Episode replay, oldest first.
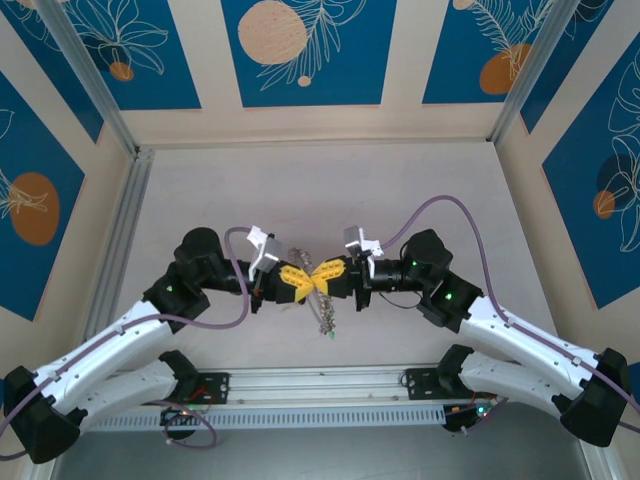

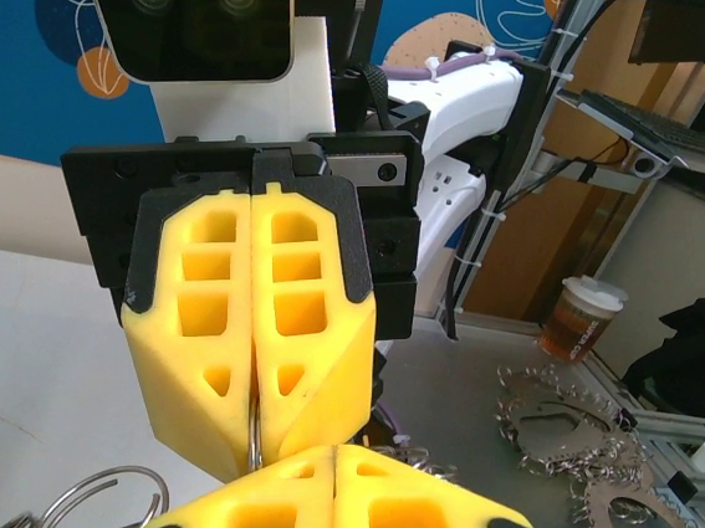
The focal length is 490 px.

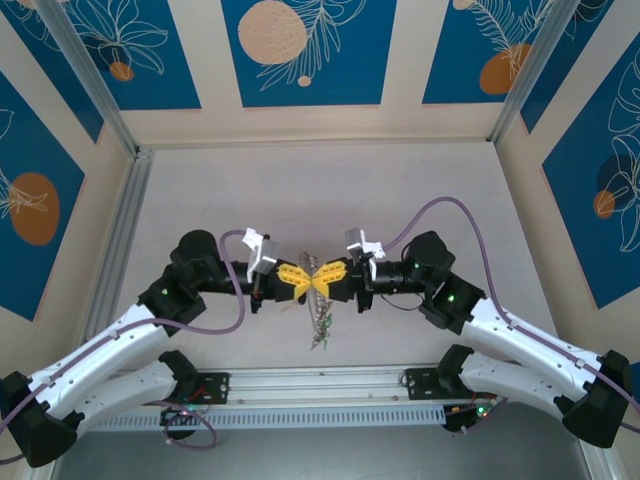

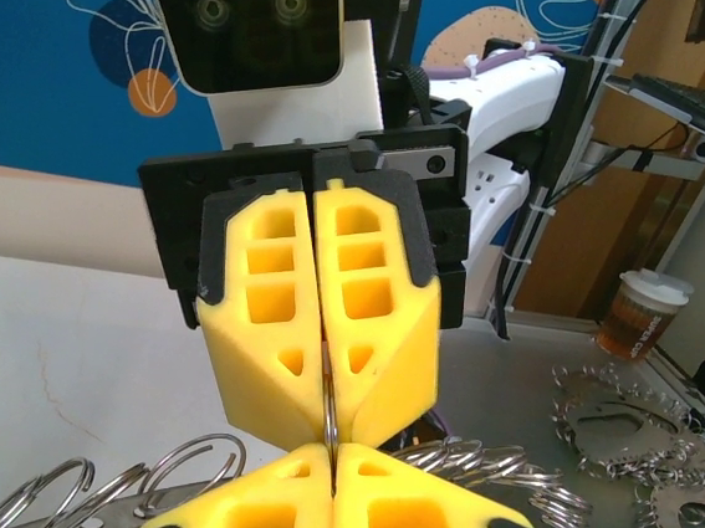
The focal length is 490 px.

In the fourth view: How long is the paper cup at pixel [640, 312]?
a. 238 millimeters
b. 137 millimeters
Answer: b
